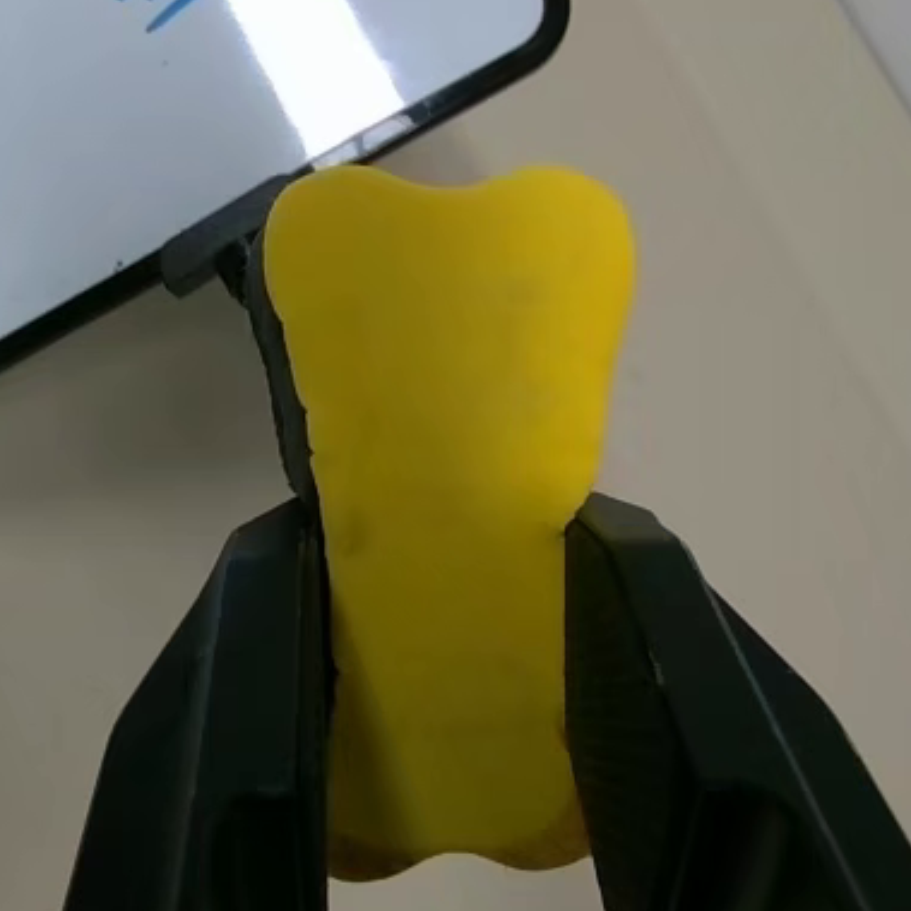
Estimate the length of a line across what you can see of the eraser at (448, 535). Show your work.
Real size ~ 6.3 cm
Opposite edges: (448, 188), (448, 852)
Size in pixels = 852 - 188 = 664 px
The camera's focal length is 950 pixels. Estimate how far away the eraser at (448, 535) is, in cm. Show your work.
Depth = focal length * real size / size in pixels = 950 * 6.3 / 664 = 9.0 cm
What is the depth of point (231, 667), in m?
0.069
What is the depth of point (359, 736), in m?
0.087
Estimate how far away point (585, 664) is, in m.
0.083
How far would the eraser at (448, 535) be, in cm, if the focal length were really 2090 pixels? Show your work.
Depth = focal length * real size / size in pixels = 2090 * 6.3 / 664 = 19.8 cm
